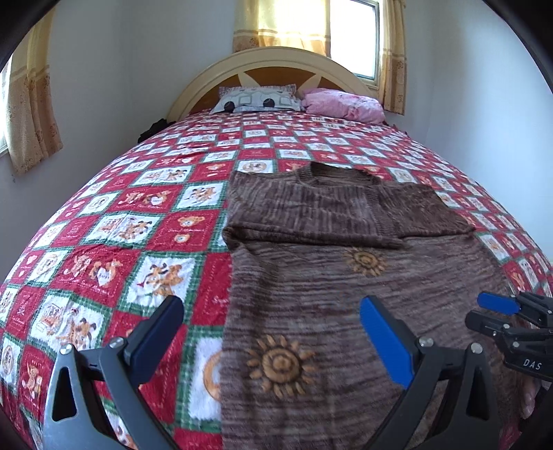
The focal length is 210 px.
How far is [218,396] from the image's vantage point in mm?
121

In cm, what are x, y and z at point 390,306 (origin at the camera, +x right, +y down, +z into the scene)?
(11.9, 7.0, 17.6)

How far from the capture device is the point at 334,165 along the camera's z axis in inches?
17.91

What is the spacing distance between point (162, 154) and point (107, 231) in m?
0.377

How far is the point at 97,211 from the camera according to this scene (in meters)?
0.318

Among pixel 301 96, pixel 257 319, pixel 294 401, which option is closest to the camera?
pixel 294 401

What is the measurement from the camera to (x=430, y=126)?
1493 millimetres

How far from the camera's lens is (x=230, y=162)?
0.451 m

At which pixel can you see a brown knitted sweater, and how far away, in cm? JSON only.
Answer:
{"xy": [345, 277], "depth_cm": 21.0}

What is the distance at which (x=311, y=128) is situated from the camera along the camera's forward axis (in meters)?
0.817

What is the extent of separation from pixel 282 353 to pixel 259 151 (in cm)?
48.4

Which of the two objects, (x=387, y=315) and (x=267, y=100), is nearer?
(x=387, y=315)

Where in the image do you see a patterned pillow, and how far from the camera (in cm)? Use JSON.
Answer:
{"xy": [257, 100], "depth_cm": 120.7}

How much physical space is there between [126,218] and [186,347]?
25.9cm

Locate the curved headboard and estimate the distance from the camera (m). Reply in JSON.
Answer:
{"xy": [276, 65], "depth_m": 1.252}

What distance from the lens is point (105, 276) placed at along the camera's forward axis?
0.662 feet

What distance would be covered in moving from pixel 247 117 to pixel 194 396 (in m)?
1.180

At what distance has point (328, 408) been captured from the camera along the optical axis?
0.110 m

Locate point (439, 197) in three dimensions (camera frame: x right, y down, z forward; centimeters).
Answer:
(37.2, -8.3, 34.9)

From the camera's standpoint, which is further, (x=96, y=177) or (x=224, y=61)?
(x=224, y=61)

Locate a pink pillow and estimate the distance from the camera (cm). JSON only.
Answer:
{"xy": [345, 103], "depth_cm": 113.3}
